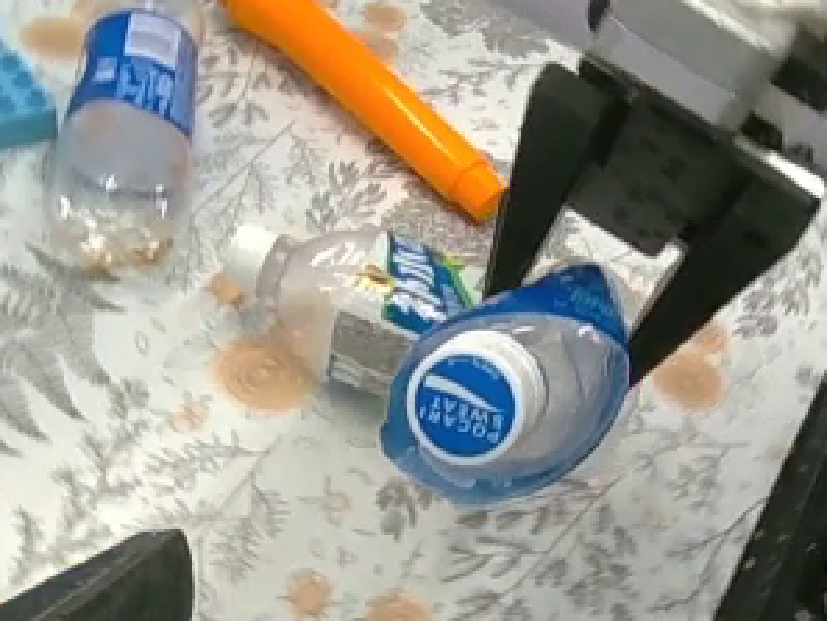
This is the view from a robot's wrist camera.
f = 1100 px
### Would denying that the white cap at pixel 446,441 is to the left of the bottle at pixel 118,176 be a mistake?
No.

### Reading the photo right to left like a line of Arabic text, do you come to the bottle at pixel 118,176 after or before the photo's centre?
After.

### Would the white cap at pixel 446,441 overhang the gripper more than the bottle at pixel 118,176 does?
No.

